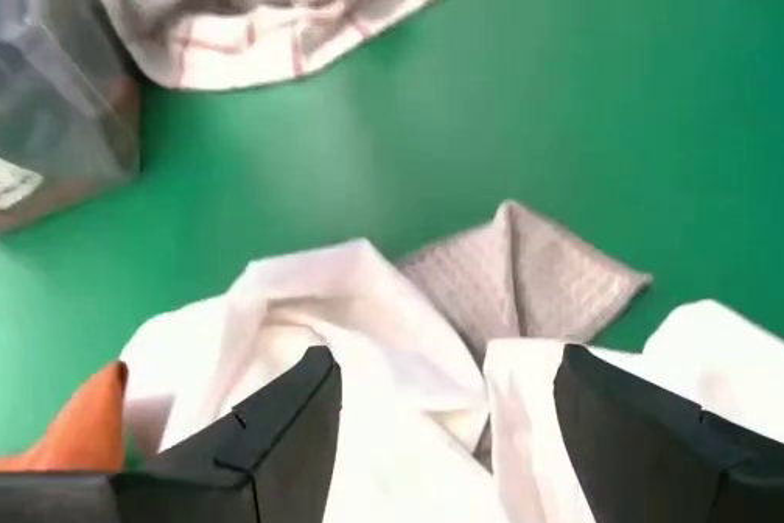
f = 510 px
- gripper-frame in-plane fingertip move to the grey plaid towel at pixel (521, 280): 4.8cm right / 2.5cm down.
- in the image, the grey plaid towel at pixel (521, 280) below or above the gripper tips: Above.
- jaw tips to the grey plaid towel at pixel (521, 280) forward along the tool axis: 13.1cm.
